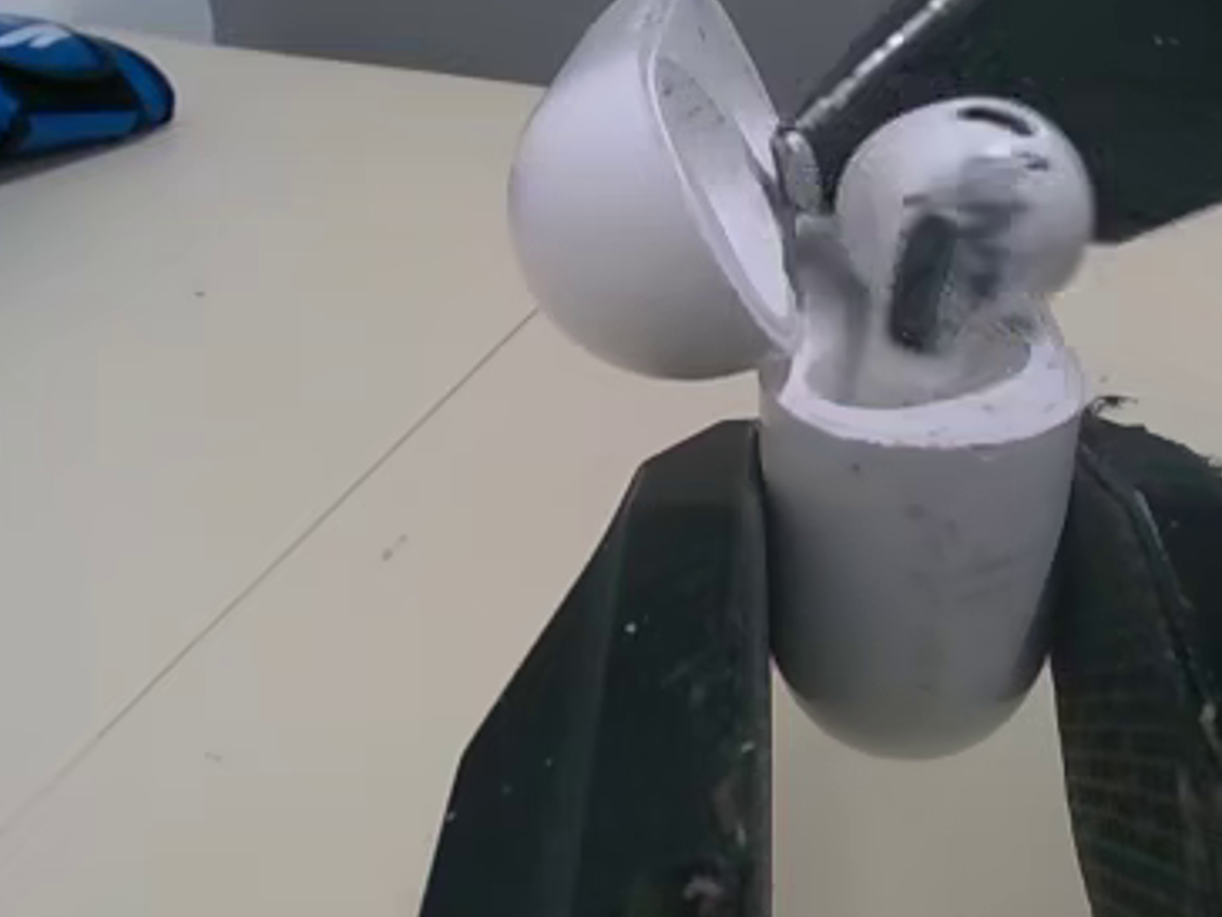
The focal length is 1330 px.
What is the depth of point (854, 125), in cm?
8.5
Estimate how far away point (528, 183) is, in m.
0.078
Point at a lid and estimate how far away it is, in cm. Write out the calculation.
Location: (642, 213)
Opposite edges: (511, 183), (765, 162)
Size in the image = √((765 - 511)² + (183 - 162)²) = 255 px
Physical size ≈ 1.5 cm
Depth = focal length · physical size / size in the image = 1330 · 1.5 / 255 = 7.8 cm
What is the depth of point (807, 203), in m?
0.080
